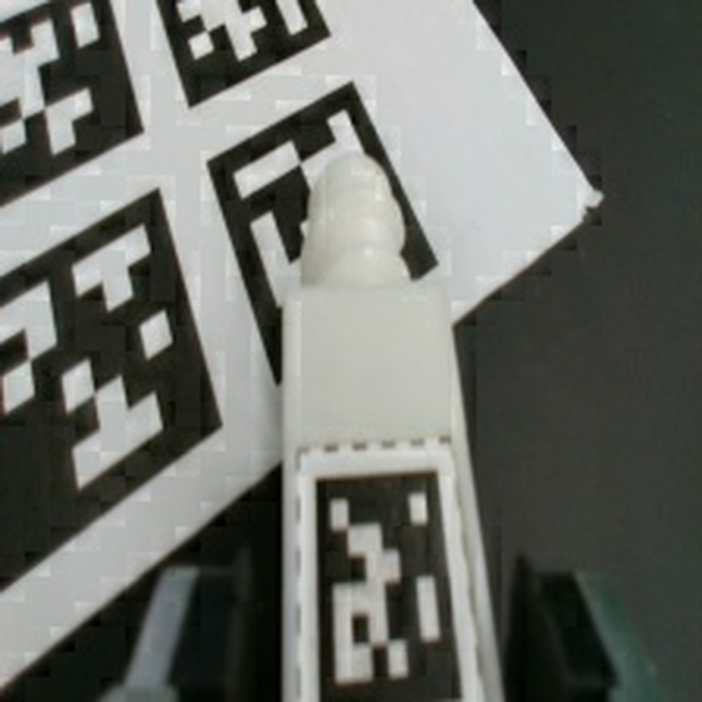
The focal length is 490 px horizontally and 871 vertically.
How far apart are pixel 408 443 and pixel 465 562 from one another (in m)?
0.01

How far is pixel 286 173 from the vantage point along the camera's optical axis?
14.0 centimetres

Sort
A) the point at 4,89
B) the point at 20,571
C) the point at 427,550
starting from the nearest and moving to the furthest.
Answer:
the point at 427,550 → the point at 20,571 → the point at 4,89

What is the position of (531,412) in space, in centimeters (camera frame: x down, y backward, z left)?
(0.9, -11.8, -4.2)

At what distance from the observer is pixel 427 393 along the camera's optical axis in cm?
8.3

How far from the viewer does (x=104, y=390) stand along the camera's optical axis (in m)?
0.11

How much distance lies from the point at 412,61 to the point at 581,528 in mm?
95

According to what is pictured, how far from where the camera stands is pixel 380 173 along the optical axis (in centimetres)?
10.9

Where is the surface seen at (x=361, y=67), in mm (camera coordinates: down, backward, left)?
(-50, -157, -2)

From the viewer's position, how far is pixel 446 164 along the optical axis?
5.70 inches

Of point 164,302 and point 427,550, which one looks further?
point 164,302

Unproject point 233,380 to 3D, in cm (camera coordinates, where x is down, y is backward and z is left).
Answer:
(0.5, -11.6, 2.9)

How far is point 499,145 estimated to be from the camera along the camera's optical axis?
0.15 m

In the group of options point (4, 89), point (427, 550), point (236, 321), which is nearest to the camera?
point (427, 550)

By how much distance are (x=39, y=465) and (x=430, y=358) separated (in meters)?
0.09

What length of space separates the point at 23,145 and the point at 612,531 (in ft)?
0.53

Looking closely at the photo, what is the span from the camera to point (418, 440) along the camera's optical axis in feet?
0.26

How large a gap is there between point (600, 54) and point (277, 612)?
0.477 feet

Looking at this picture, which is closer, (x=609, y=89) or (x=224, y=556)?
(x=224, y=556)

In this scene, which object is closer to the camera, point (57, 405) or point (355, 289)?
point (355, 289)

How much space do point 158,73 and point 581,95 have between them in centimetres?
13.2

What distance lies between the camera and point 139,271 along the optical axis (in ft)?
0.41

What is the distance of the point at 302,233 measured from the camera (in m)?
0.13
